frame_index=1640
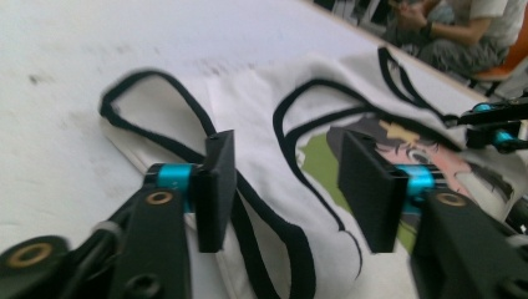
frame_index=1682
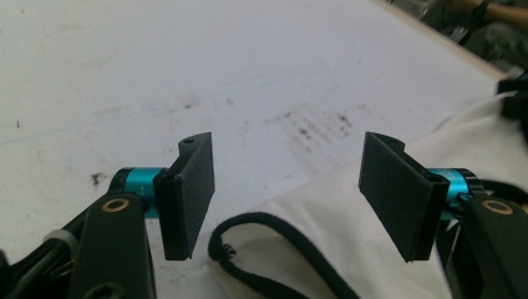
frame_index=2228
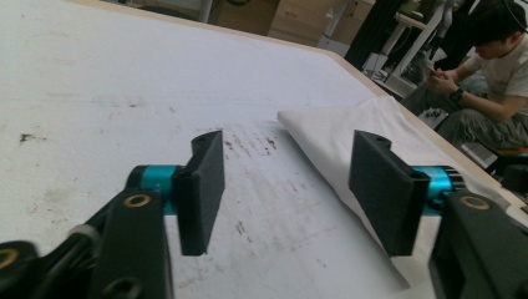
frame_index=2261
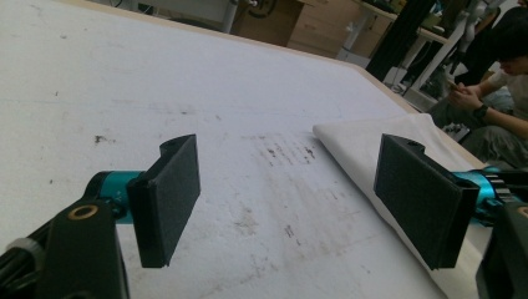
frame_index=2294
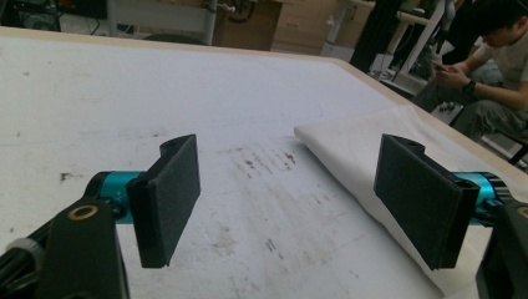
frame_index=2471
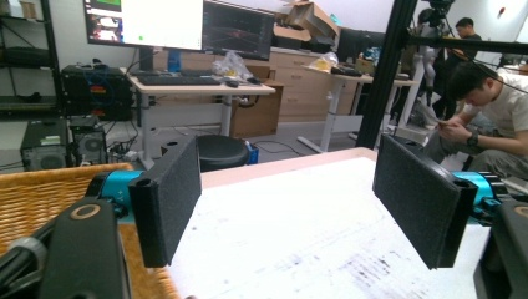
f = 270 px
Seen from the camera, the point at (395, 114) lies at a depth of three hundred twenty-seven centimetres.
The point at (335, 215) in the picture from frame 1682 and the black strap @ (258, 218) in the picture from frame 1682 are five centimetres apart.
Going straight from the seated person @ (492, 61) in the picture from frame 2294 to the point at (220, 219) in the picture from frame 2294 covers one hundred ninety-five centimetres.
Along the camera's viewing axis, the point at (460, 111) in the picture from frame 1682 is twenty-nine centimetres out.
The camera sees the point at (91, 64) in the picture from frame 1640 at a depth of twenty-two centimetres.
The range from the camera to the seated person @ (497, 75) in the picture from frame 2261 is one hundred fifty-one centimetres.
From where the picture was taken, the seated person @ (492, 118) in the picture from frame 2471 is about one hundred fifty-nine centimetres away.
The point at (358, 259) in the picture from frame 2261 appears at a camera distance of nineteen centimetres.
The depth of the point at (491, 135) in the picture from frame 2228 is one hundred thirty-seven centimetres.
